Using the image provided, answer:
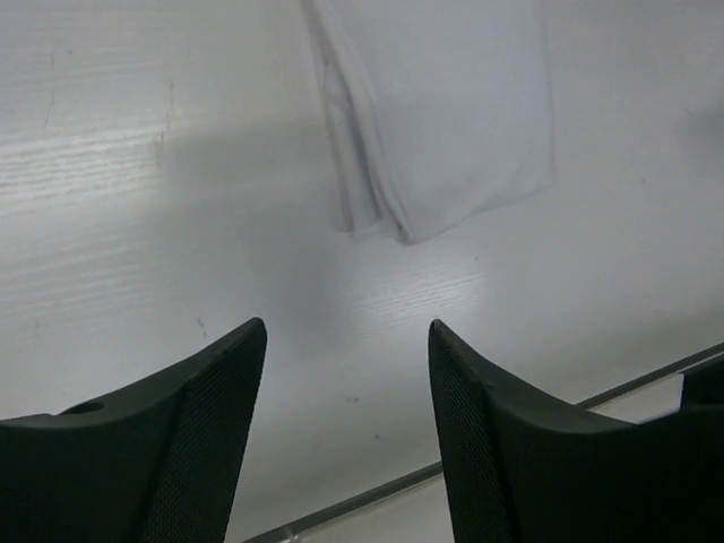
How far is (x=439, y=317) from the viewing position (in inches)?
13.17

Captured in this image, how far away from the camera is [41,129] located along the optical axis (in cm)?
22.1

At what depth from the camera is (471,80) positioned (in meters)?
0.297

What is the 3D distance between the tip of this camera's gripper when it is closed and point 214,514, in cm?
6.8

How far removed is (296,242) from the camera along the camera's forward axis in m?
0.282

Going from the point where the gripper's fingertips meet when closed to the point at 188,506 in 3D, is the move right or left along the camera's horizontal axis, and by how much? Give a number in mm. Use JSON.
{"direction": "left", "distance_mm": 28}

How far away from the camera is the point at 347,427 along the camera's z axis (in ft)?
1.070

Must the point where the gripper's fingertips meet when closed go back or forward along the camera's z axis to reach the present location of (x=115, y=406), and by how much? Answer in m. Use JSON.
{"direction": "back", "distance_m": 0.073}

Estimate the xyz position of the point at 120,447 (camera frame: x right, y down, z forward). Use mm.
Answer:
(-34, 24, 62)

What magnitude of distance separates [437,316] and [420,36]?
19.0cm

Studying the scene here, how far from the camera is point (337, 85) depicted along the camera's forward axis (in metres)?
0.269

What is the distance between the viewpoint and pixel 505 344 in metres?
0.364

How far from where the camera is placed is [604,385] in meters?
0.423

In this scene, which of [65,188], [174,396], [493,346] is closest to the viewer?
[174,396]

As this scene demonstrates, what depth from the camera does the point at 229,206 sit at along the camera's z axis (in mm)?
263

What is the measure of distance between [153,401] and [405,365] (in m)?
0.266

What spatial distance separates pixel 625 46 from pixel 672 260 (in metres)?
0.203

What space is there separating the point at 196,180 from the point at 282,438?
0.181 metres

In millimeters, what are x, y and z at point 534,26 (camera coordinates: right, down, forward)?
(119, -172, 303)

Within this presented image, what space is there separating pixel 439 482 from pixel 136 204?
306 millimetres

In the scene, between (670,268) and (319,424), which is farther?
(670,268)

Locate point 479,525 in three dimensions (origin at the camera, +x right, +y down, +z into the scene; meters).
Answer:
(0.022, 0.047, 0.083)

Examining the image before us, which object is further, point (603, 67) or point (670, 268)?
point (670, 268)

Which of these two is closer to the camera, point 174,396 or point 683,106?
point 174,396

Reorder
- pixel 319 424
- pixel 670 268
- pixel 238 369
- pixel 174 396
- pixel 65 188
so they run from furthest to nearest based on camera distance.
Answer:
pixel 670 268, pixel 319 424, pixel 65 188, pixel 238 369, pixel 174 396

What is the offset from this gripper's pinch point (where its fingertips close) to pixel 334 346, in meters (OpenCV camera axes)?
(-0.013, 0.032, 0.158)

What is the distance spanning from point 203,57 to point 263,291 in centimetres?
13.8
